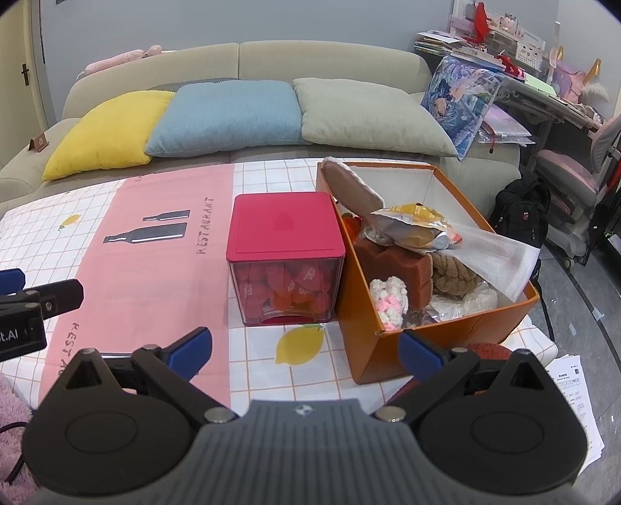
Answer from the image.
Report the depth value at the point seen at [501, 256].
28.8 centimetres

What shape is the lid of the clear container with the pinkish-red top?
The lid is roughly square with rounded corners.

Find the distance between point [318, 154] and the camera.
71.1 centimetres

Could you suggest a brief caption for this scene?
Robot gripper facing a cluttered living-room table

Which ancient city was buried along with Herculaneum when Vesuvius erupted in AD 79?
Pompeii was buried along with Herculaneum in that eruption.

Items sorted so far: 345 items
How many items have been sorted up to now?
345 items

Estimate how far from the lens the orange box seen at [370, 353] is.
24.8 centimetres

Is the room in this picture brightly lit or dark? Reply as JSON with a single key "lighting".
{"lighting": "brightly lit"}

